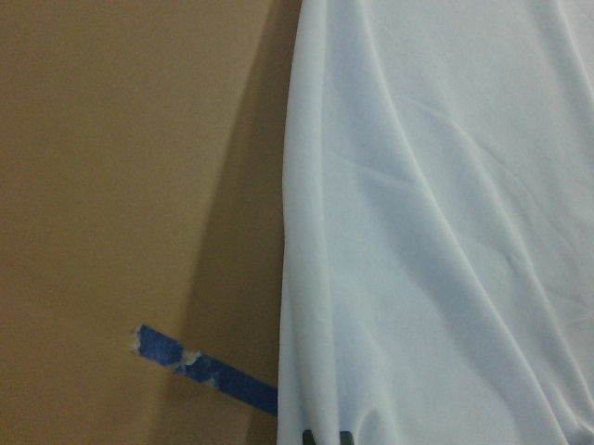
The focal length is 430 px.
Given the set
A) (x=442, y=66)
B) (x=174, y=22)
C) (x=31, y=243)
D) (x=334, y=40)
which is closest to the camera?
(x=31, y=243)

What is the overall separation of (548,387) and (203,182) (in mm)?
247

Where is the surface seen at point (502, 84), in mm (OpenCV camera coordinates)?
(132, -90, 276)

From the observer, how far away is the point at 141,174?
16.2cm

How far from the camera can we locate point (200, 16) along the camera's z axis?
17.9cm

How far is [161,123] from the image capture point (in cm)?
16.7

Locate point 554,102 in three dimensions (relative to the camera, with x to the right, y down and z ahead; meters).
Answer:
(0.181, -0.087, 0.304)

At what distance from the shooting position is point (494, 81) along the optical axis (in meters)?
0.27

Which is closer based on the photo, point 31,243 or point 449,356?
point 31,243

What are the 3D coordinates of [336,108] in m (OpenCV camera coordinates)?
(0.019, -0.057, 0.208)

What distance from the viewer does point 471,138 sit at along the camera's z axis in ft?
0.84

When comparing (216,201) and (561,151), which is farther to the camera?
(561,151)

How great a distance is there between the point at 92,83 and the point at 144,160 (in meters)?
0.03

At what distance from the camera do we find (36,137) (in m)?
0.15

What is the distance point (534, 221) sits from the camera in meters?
0.28

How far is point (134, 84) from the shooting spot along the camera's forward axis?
163 millimetres

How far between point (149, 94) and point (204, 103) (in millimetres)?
22

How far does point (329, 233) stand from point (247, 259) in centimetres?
4.2

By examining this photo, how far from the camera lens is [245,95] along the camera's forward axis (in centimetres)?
18.6

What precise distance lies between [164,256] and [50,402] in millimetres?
60

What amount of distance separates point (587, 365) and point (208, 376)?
0.27 metres

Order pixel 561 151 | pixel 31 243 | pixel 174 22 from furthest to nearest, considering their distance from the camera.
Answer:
pixel 561 151 → pixel 174 22 → pixel 31 243

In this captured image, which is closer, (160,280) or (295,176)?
(160,280)
